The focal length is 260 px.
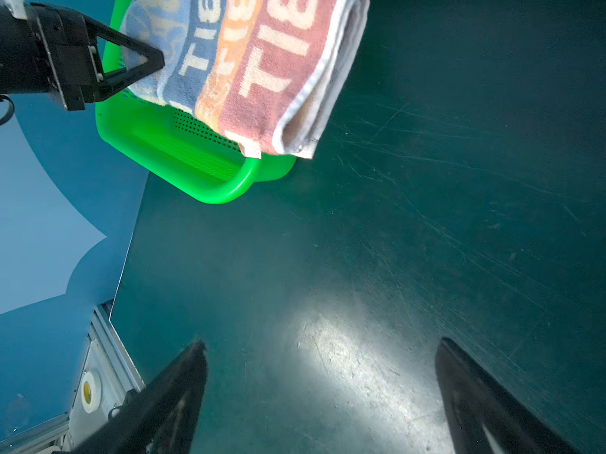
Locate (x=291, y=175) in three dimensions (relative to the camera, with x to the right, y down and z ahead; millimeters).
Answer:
(-13, -59, 309)

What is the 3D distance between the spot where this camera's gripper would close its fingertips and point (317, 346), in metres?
0.201

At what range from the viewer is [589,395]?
165mm

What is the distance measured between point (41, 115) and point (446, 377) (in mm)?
585

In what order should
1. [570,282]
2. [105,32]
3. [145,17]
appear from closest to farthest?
[570,282], [105,32], [145,17]

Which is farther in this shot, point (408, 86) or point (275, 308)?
point (275, 308)

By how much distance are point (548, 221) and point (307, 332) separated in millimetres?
236

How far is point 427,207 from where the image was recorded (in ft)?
0.729

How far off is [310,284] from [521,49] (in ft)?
0.889

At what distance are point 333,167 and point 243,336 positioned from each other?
0.775 feet

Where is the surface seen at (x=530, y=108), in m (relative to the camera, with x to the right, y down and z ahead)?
(0.174, -0.085, 0.182)

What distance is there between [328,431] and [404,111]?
12.33 inches

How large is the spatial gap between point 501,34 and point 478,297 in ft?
0.658

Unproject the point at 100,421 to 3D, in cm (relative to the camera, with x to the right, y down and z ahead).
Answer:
(-41.7, 37.6, 56.9)

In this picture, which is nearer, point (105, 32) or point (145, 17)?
point (105, 32)

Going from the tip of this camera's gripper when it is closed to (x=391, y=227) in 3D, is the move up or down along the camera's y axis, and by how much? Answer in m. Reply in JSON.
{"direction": "up", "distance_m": 0.046}

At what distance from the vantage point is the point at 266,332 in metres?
0.325

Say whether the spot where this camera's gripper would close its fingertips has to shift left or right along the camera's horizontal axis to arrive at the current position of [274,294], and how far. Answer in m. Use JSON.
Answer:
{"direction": "left", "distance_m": 0.038}

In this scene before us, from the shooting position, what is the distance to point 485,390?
6.9cm

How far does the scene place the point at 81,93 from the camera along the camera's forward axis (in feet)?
0.692

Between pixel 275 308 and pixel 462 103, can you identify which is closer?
pixel 462 103

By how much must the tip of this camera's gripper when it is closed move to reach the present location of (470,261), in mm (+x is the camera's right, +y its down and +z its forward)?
(134, -19, 106)

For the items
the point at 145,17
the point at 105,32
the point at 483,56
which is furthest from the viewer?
the point at 145,17

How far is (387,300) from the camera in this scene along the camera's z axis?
241mm

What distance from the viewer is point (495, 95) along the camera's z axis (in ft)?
0.637

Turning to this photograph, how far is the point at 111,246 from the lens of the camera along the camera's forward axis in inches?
22.22

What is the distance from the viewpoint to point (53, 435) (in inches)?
25.55
